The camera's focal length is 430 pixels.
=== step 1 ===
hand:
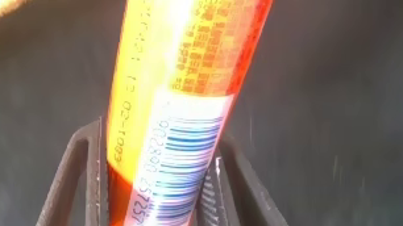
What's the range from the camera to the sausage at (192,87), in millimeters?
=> 93
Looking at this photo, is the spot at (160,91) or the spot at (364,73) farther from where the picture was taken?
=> spot at (364,73)
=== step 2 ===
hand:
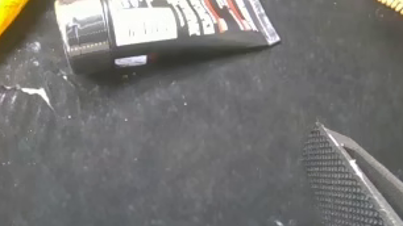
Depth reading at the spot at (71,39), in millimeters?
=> 247
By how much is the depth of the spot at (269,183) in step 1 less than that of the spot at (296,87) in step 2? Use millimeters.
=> 38
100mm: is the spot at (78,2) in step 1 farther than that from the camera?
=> yes
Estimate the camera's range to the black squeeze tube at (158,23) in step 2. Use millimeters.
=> 258
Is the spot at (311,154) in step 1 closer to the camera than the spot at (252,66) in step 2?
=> yes
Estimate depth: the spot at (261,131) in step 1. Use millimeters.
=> 225
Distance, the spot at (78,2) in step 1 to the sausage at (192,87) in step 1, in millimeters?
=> 142
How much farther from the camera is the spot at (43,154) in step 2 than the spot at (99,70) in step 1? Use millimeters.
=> 40
